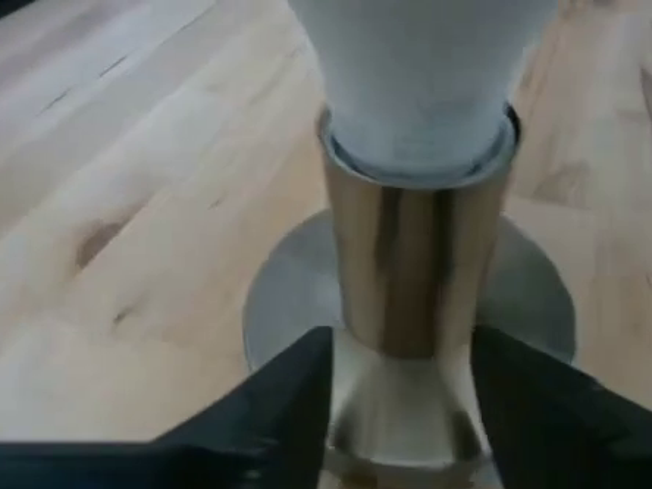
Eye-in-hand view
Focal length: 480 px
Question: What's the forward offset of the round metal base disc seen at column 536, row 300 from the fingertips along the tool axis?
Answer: About 4.0cm.

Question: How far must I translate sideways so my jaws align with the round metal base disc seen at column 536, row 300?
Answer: About 4.4cm right, I think.

